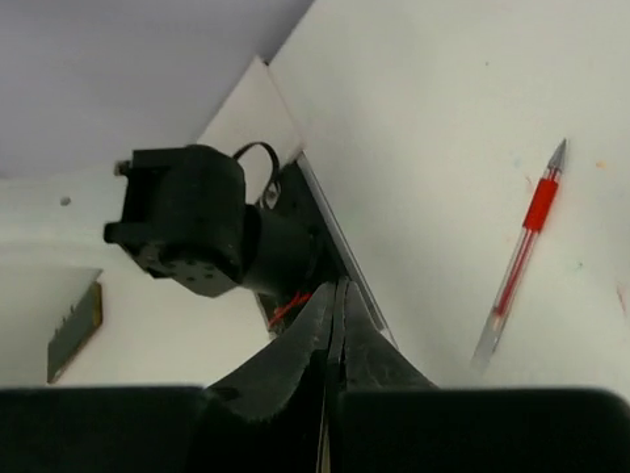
Estimate the distance from the camera to the surface at (x=399, y=246). Reply in plain English. -> I'd say 35.6 cm.
the surface at (x=309, y=367) or the surface at (x=89, y=157) nearer to camera
Reply in plain English. -> Should be the surface at (x=309, y=367).
Guess how far the surface at (x=340, y=222) is from the lens. Reply in plain English. -> Its depth is about 41.1 cm.
Is the surface at (x=187, y=343) less than 90 cm from the camera? Yes or no? -> yes
